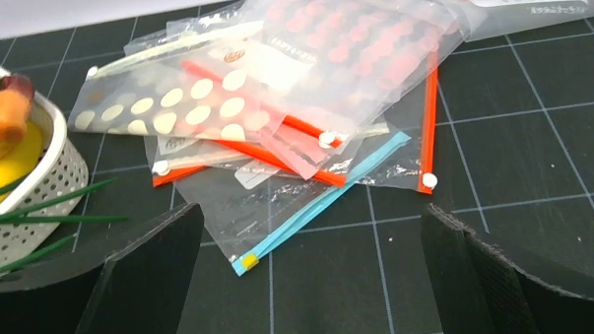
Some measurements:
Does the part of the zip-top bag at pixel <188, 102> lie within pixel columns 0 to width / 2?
Yes
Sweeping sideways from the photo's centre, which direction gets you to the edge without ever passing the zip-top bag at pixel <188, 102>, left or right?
Right
